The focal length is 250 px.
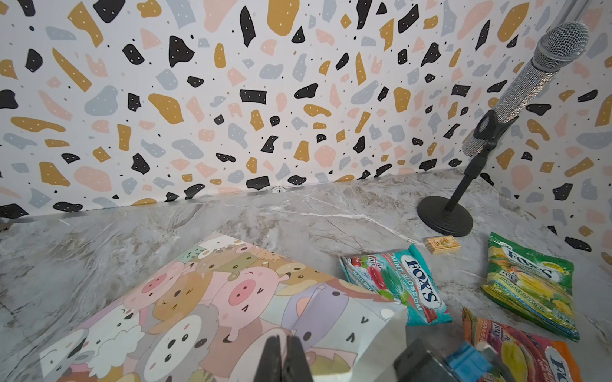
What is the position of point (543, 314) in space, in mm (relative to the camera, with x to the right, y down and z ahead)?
(379, 185, 414)

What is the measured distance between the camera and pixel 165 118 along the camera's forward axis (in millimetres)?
456

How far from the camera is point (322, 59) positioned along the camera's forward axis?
50.0 centimetres

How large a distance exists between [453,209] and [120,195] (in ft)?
2.426

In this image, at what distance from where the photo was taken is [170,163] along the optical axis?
507 millimetres

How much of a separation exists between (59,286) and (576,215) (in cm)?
105.2

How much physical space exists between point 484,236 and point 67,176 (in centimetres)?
86.2

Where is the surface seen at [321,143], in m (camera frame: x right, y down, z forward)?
(0.034, -0.103, 0.608)

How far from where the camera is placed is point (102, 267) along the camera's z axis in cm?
39.0

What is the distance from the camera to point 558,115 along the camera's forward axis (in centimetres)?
64.8

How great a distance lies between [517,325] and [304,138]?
19.71 inches

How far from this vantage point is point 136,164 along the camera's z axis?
483 mm

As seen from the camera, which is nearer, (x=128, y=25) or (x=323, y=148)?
(x=128, y=25)

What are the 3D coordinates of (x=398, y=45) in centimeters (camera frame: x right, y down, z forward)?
(18.1, -26.8, 53.5)

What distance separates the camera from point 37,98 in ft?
1.223

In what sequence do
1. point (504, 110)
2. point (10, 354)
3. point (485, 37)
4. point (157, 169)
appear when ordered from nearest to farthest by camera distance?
point (10, 354) → point (504, 110) → point (157, 169) → point (485, 37)

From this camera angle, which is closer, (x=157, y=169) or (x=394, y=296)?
(x=394, y=296)

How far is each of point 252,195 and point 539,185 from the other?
0.725m

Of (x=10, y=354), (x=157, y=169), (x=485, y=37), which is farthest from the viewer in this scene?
(x=485, y=37)

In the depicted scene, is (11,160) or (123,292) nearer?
(123,292)

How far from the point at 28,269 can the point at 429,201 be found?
0.793 m

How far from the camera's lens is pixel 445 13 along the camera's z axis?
531 millimetres

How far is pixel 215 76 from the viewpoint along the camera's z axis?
450mm
